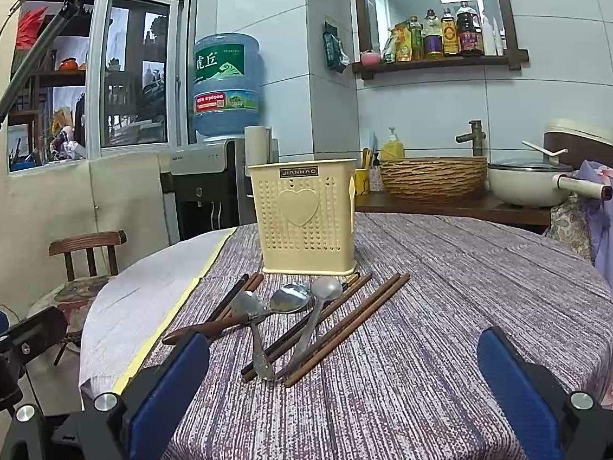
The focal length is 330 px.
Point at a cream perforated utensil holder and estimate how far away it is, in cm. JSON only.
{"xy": [305, 202], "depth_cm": 42.8}
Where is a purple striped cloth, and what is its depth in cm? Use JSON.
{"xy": [393, 446], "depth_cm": 16.0}
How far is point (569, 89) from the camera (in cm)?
101.0
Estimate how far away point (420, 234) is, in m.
0.636
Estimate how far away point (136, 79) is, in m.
1.023
